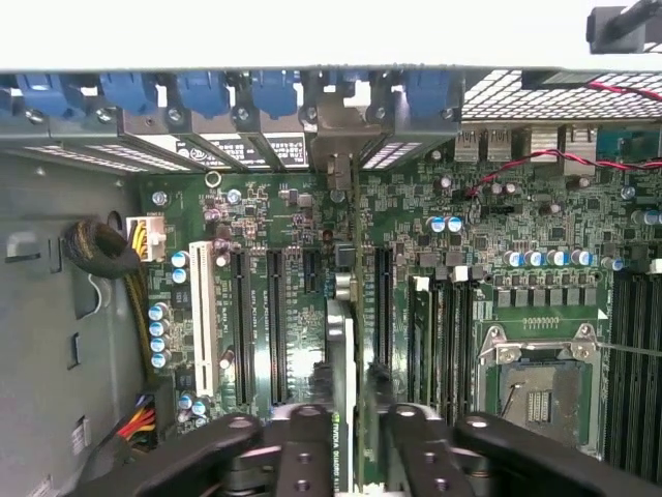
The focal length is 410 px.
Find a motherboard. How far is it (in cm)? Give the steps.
Pixel: (477, 297)
Edge pixels: (151, 344), (612, 290)
Apparent span = sqrt((612 - 151)^2 + (344 - 290)^2) = 464 px
True span ≈ 27.1 cm
Distance = focal length * true span / apparent span = 410 * 27.1 / 464 = 23.9 cm
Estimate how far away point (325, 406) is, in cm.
11.4
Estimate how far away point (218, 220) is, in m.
0.23
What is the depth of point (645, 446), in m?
0.25
